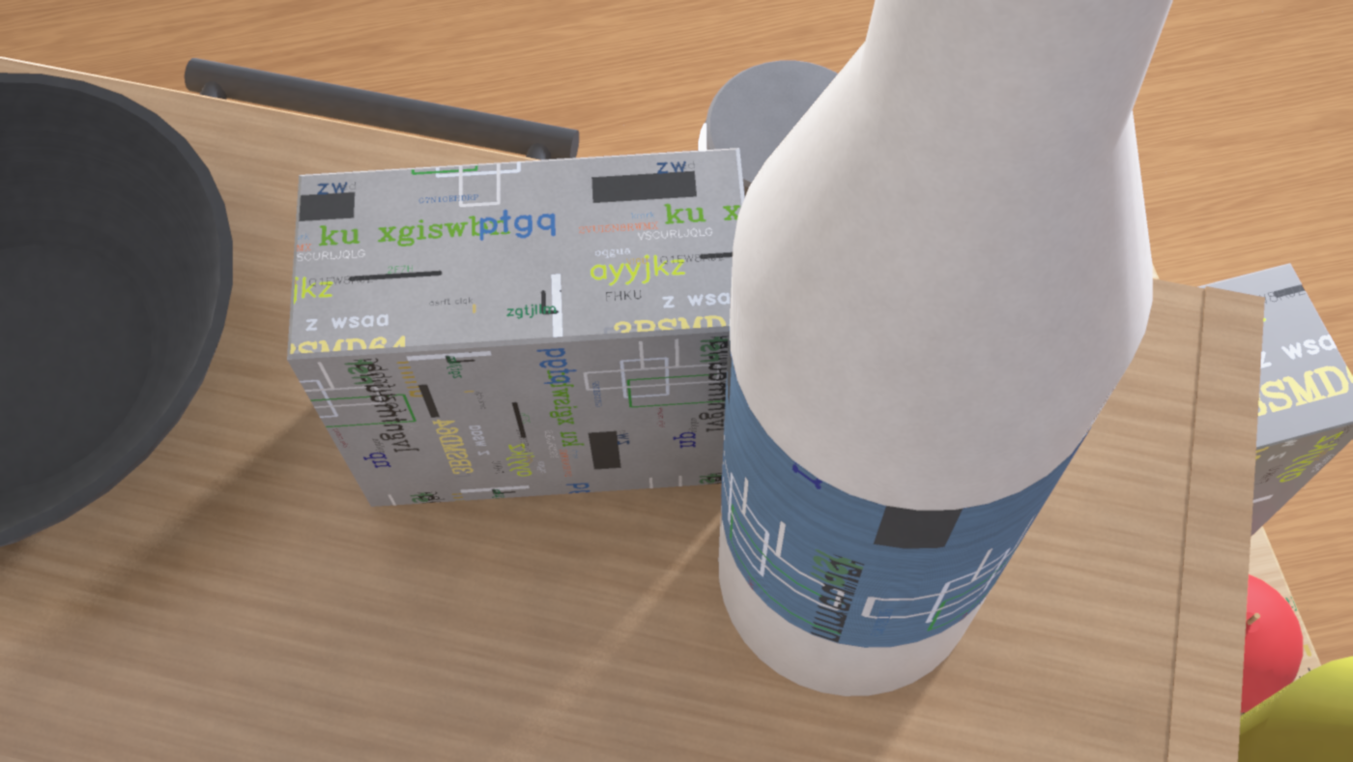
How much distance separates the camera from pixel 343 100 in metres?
0.45

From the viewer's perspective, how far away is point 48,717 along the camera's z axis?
12.27 inches

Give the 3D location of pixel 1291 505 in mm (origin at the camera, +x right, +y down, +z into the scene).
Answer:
(747, 151, 1698)

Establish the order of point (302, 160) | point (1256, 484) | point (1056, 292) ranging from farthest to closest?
point (1256, 484) > point (302, 160) > point (1056, 292)

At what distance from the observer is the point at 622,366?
27.5cm

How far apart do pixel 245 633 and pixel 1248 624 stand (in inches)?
18.96

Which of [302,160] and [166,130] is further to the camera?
[302,160]

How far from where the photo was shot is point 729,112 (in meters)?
0.67

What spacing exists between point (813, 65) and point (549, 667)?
440mm

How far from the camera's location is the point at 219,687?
31.4 cm

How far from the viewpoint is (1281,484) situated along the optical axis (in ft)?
1.92

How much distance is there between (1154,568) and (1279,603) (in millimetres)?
368

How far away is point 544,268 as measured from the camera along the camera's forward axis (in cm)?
27.1

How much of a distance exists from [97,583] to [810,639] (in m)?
0.17

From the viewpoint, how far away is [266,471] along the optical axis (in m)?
0.34

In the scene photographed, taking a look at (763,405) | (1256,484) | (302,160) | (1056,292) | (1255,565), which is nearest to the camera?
(1056,292)

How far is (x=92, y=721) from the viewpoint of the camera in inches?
12.25

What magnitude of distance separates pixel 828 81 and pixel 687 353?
1.435ft

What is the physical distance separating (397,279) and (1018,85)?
15.6cm

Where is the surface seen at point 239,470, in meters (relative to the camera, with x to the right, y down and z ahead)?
(-0.106, 0.022, 0.338)

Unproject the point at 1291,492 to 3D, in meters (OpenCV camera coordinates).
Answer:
(0.264, 0.048, 0.601)

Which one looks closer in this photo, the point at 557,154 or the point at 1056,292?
the point at 1056,292

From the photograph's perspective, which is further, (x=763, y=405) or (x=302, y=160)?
(x=302, y=160)
